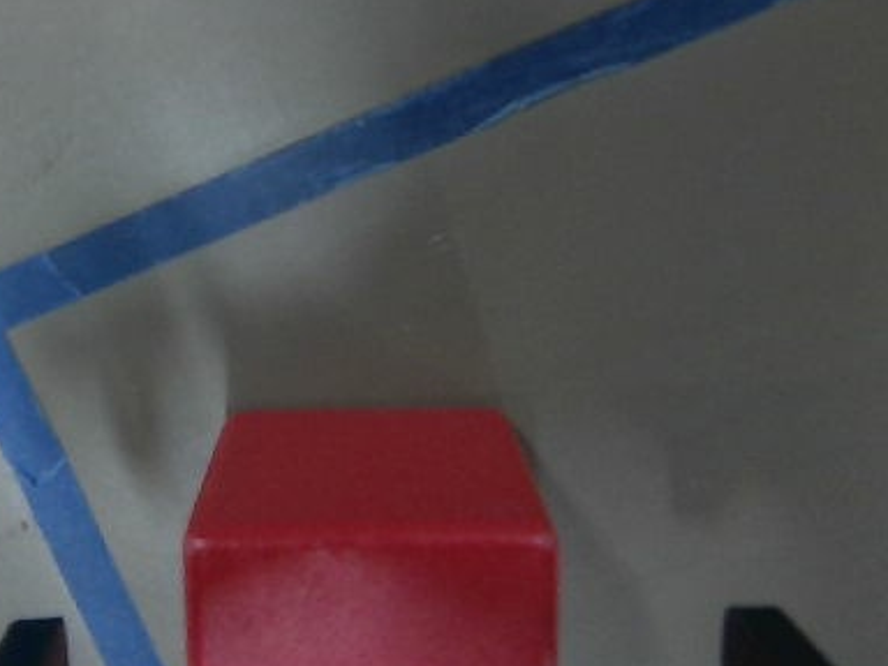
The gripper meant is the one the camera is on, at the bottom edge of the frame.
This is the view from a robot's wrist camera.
[request] in gripper-cam coordinates, is the red block an up move or a down move? Format: JSON
[reply] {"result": "up"}
[request] Relative to the gripper, how far over to the left or right is the red block, in centimeters? Format: JSON Use signs: + is right.
[reply] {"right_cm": -0.3}
[request] Please tell me the depth of the red block as seen from the camera. [centimeters] Format: JSON
[reply] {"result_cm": 14.2}
